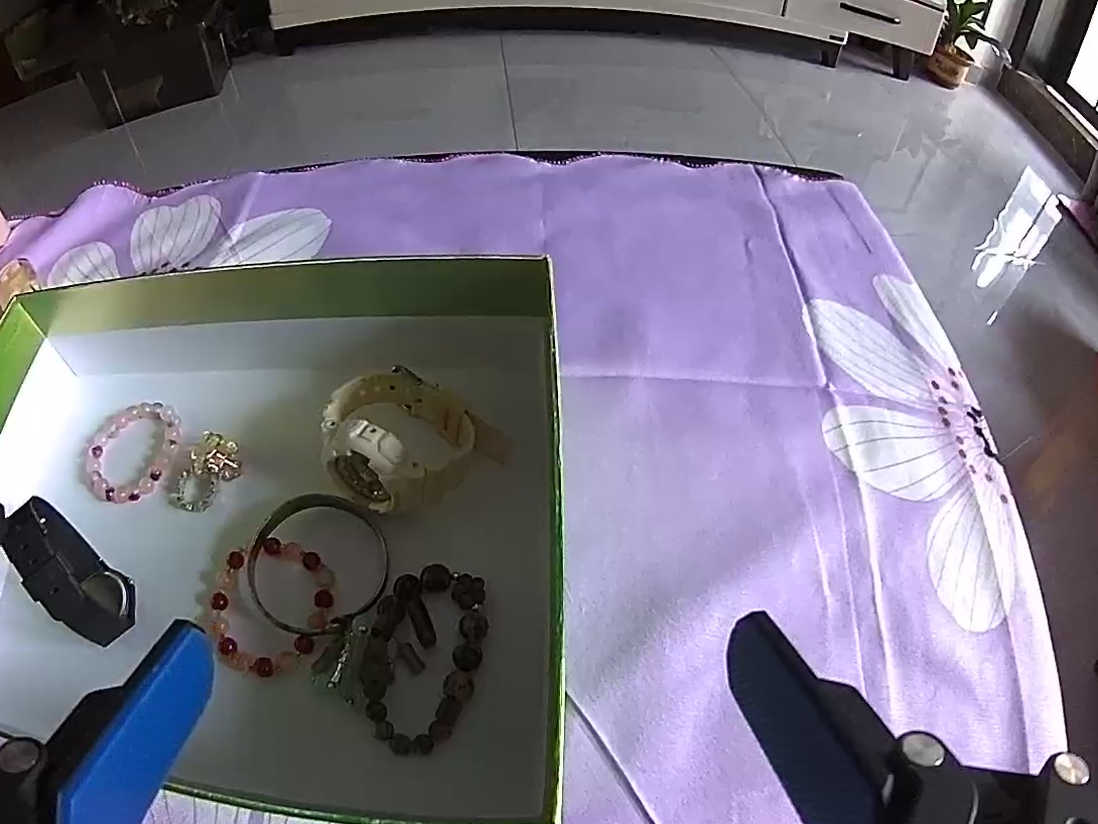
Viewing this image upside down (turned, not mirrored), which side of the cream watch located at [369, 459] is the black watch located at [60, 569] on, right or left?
right
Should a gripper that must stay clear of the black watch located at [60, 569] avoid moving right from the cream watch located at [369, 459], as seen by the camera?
no
